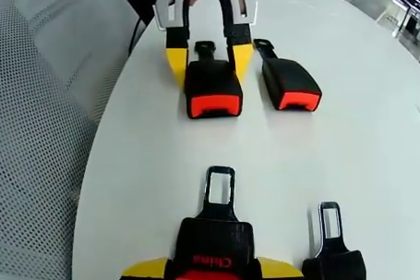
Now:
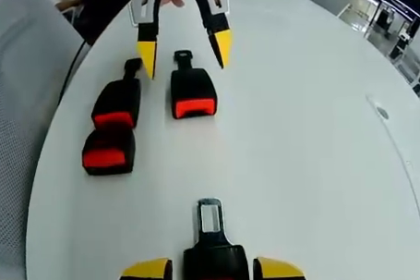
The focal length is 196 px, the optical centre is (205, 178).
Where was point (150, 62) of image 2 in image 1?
moved
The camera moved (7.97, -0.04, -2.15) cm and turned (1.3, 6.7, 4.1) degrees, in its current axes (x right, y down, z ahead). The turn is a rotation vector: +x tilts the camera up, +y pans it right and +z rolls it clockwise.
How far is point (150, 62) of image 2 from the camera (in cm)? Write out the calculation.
In image 1: it moved, so can't triangulate
Estimated depth: about 18.3 cm
